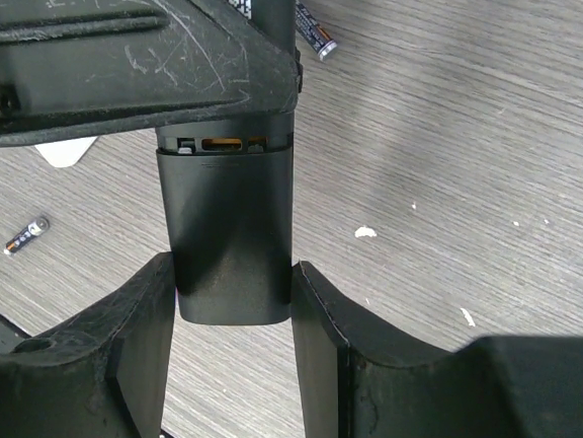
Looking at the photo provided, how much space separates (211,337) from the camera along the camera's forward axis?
269 mm

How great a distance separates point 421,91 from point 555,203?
7.7cm

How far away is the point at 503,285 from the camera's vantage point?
21.9 centimetres

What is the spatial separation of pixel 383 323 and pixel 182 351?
0.707 feet

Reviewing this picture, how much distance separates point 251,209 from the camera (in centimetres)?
12.9

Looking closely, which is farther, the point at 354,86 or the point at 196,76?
the point at 354,86

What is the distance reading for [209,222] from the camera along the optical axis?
0.13 m

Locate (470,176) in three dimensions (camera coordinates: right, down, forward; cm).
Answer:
(8.2, -2.0, 21.3)

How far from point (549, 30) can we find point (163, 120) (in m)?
0.17

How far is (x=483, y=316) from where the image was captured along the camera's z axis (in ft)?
0.73

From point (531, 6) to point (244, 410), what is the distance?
0.848 ft

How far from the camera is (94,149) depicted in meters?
0.27

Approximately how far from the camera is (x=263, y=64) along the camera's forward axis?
105 millimetres

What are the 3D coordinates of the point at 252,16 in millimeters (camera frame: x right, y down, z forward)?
(-9, -48, 103)

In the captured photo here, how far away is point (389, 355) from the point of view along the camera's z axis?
0.230ft

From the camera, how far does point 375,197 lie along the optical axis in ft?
0.74

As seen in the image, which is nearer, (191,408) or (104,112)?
(104,112)

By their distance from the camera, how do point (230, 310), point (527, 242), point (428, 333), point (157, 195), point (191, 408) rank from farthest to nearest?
point (191, 408), point (157, 195), point (428, 333), point (527, 242), point (230, 310)

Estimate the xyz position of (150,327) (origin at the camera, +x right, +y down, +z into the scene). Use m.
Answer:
(-0.033, 0.026, 0.100)

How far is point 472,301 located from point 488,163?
0.07 metres

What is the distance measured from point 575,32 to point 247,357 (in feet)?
0.74

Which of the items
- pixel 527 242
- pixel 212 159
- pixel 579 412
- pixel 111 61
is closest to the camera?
pixel 579 412
